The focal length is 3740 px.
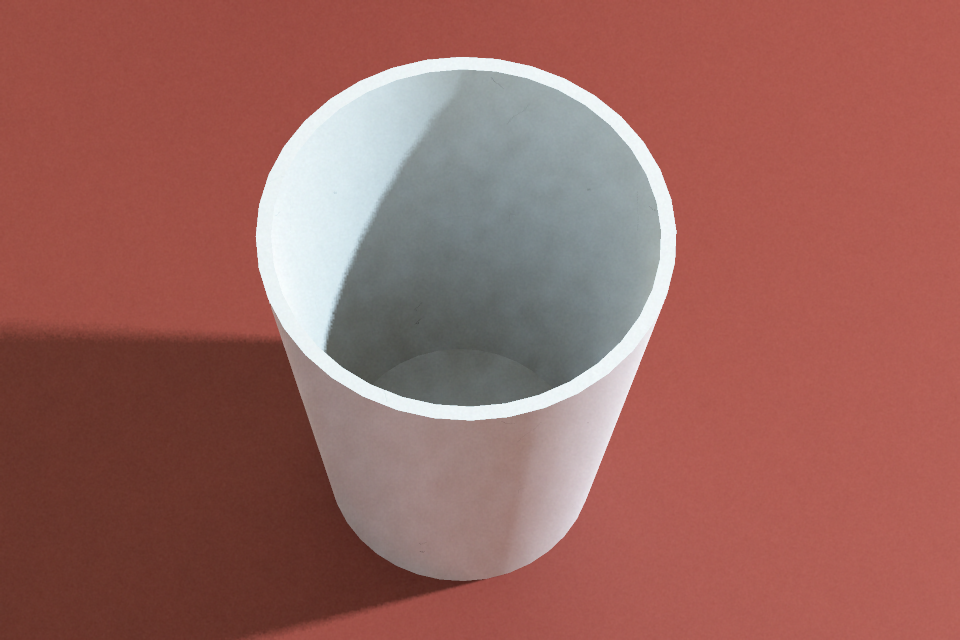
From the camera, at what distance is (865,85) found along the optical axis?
86.6cm

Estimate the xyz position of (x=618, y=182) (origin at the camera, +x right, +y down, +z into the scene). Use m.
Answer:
(0.028, -0.028, 0.752)

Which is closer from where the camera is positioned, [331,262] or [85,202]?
[331,262]

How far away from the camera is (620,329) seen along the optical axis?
2.527ft

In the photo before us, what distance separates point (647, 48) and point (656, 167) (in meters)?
0.14

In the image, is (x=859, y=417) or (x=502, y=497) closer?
(x=502, y=497)

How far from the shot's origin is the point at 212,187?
0.85 meters

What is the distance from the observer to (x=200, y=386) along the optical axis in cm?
82.5

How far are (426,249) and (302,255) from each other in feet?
0.14

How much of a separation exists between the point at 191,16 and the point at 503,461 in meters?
0.18

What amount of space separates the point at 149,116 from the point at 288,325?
15.2 centimetres

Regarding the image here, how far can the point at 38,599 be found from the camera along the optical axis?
0.80m

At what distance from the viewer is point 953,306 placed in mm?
838

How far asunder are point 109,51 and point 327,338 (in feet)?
0.38

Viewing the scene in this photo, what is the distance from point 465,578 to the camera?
80.2cm

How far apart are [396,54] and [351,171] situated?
0.11m

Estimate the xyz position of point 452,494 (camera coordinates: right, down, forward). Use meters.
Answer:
(-0.006, 0.035, 0.751)

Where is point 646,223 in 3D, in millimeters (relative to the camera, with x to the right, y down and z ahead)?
(33, -19, 743)

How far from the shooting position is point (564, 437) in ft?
2.41

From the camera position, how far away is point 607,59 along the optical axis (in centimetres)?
86.8
